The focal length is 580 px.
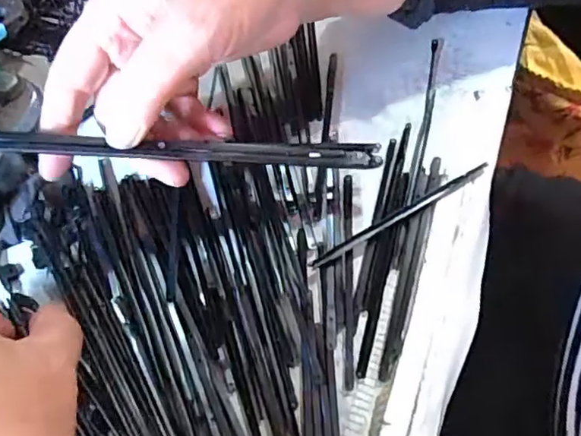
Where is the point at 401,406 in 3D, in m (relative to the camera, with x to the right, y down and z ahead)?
(0.043, 0.074, 0.230)

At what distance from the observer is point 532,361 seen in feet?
1.37

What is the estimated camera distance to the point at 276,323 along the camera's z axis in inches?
9.70

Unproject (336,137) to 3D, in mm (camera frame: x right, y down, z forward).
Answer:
(23, -41, 292)

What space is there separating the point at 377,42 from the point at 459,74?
0.05 metres

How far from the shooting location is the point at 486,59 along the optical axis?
1.034ft

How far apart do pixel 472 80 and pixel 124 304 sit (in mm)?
208

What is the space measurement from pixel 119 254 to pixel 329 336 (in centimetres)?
10.2

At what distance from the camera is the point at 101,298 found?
0.816ft

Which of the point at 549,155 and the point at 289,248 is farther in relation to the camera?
the point at 549,155

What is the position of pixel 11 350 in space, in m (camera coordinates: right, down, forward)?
(-0.089, 0.042, 0.177)

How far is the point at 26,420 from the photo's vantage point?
0.517 feet

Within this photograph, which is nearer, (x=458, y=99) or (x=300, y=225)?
(x=300, y=225)

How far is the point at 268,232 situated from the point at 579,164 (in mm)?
545

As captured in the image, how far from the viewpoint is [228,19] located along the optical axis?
0.21 meters

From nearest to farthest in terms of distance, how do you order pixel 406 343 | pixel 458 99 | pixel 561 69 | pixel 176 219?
pixel 406 343 → pixel 176 219 → pixel 458 99 → pixel 561 69

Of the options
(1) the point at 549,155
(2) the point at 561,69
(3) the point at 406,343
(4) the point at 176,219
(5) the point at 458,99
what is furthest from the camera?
(1) the point at 549,155

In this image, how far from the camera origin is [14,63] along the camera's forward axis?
316 millimetres

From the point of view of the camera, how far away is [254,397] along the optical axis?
236 millimetres

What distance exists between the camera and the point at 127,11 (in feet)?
0.71

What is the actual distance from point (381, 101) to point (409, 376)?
0.465ft

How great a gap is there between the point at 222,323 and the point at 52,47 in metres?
0.20
